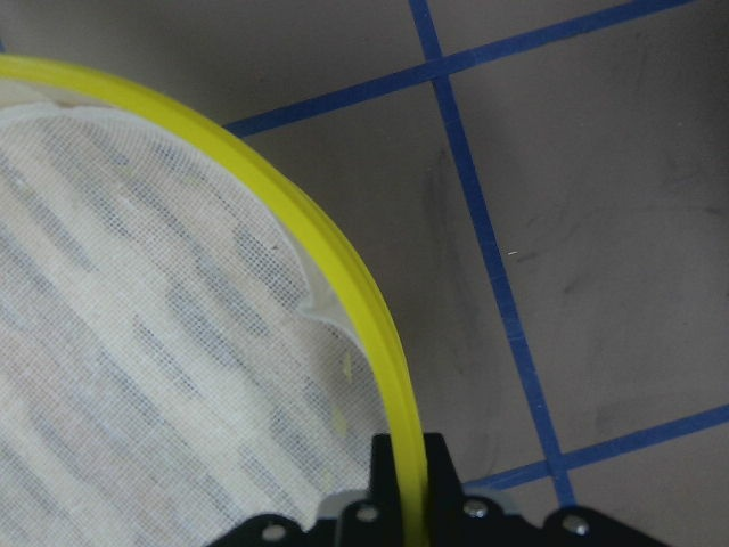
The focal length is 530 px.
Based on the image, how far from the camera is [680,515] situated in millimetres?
301

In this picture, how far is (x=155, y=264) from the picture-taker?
0.573ft

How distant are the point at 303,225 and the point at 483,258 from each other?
0.591 ft

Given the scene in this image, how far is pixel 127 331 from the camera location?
0.582ft

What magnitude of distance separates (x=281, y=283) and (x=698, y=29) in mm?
289

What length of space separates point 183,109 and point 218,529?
134 mm

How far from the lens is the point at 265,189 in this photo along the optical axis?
141 mm

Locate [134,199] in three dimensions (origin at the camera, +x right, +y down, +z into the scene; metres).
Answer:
(-0.076, -0.023, 0.169)

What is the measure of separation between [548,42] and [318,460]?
258 millimetres

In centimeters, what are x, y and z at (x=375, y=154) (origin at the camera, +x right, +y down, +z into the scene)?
(0.2, -6.6, 30.0)

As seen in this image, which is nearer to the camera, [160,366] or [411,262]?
[160,366]

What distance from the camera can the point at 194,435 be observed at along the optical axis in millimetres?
178

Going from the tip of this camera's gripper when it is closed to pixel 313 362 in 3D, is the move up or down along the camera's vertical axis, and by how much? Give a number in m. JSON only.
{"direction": "up", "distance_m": 0.030}

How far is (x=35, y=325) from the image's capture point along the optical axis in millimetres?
177

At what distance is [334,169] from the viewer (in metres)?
0.300

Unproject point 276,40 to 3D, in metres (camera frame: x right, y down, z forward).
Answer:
(-0.054, -0.131, 0.299)

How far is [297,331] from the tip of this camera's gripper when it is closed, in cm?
5.4

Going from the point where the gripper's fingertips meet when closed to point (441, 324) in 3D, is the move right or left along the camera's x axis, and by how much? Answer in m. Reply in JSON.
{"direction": "right", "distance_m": 0.029}

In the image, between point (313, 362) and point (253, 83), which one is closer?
point (313, 362)

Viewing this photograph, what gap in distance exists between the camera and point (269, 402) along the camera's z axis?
0.176m

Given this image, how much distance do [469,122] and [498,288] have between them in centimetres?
9.6

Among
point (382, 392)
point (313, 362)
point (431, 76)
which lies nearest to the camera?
point (382, 392)

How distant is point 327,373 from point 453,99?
0.193 metres

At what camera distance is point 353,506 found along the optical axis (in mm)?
115

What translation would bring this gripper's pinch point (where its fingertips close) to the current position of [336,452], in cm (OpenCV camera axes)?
(-2.2, -0.1, 1.1)

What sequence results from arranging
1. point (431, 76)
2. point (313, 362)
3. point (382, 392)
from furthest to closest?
point (431, 76)
point (313, 362)
point (382, 392)

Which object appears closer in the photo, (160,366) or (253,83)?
(160,366)
